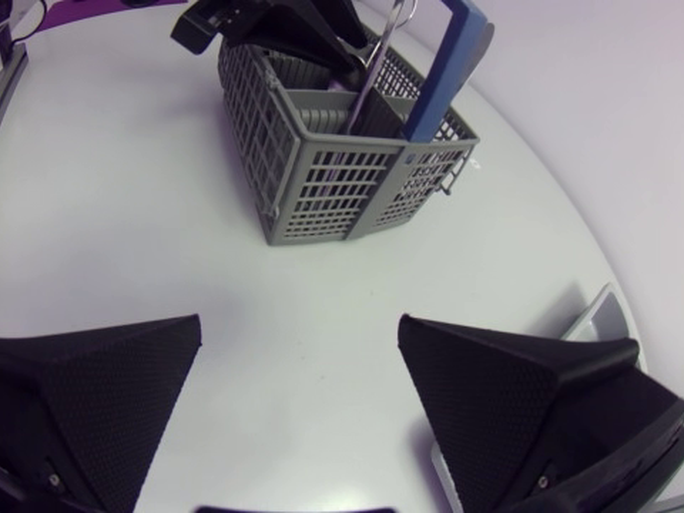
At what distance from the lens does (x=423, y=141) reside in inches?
7.34

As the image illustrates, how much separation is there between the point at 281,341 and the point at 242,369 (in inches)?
1.35

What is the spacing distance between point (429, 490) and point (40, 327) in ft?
1.02

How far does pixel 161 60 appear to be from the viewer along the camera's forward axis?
0.34 metres

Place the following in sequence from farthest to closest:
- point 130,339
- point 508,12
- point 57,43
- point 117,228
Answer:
point 508,12
point 57,43
point 117,228
point 130,339

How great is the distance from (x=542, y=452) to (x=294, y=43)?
22.1 centimetres

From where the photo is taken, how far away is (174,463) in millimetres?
151

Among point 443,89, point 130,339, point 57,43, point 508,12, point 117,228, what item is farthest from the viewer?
point 508,12

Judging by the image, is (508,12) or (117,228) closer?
(117,228)

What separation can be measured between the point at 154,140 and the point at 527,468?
348mm

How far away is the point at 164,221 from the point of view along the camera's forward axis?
9.06 inches

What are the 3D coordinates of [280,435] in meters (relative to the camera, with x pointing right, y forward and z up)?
(-0.037, 0.186, -0.118)

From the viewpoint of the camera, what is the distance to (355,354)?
0.765 ft

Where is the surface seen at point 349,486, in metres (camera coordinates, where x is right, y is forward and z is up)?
(0.010, 0.181, -0.158)

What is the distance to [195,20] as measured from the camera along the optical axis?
11.3 centimetres

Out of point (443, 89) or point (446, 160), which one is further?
point (446, 160)

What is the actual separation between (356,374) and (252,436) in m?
0.09

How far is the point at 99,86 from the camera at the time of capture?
0.910 ft

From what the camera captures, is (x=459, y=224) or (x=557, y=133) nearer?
(x=459, y=224)

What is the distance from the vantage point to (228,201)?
0.26m

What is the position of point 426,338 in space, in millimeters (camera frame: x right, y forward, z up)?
(24, 87, -23)

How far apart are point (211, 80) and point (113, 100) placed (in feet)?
0.42

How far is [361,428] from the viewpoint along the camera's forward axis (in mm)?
206
